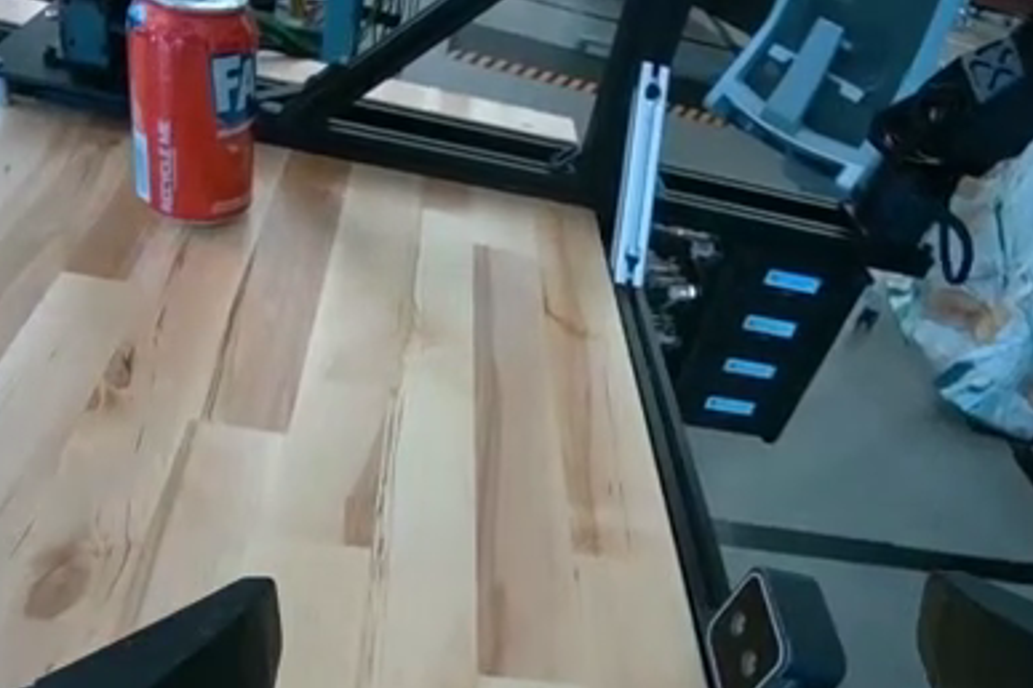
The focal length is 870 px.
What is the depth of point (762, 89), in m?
2.43
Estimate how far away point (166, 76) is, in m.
0.45
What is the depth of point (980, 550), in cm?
196.3
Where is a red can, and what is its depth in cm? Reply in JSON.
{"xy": [209, 145], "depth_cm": 48.4}
